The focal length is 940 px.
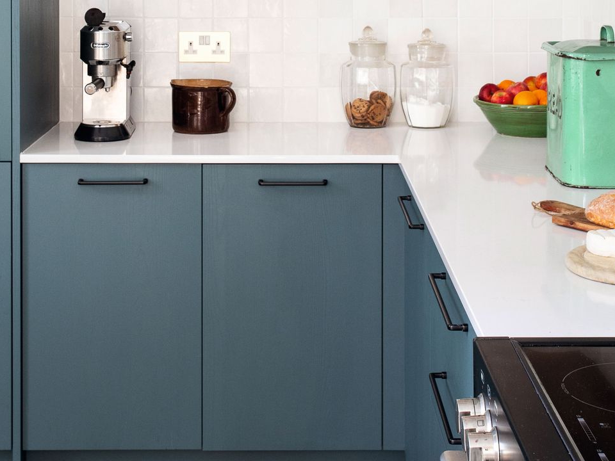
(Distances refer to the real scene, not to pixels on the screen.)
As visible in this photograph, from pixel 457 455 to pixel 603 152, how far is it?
1.07 metres

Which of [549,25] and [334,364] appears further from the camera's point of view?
[549,25]

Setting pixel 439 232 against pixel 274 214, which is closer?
pixel 439 232

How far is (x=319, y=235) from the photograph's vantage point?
8.05 ft

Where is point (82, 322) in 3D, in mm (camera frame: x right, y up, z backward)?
(-597, -244, -2480)

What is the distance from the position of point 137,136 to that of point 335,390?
92 centimetres

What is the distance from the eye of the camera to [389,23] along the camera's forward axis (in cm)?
300

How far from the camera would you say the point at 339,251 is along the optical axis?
2463 millimetres

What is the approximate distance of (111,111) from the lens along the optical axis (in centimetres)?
268

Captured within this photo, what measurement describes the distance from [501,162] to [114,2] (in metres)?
1.37

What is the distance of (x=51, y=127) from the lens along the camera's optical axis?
2.85 meters

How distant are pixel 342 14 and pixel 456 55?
0.39 metres

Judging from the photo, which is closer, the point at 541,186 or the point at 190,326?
the point at 541,186

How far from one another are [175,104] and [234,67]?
0.34 meters

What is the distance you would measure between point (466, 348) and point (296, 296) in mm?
1063

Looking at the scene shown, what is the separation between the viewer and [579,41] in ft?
6.91

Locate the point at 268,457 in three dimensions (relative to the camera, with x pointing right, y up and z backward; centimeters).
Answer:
(-11, -64, -263)

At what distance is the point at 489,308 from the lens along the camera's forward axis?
1243 mm

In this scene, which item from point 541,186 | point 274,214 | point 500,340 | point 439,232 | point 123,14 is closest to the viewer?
point 500,340

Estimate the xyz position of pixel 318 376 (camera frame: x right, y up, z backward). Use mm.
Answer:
(29, -395, -2527)

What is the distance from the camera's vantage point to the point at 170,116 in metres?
3.03

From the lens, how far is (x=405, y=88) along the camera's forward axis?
2.93 metres

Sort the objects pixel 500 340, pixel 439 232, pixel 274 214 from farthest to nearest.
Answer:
pixel 274 214 → pixel 439 232 → pixel 500 340
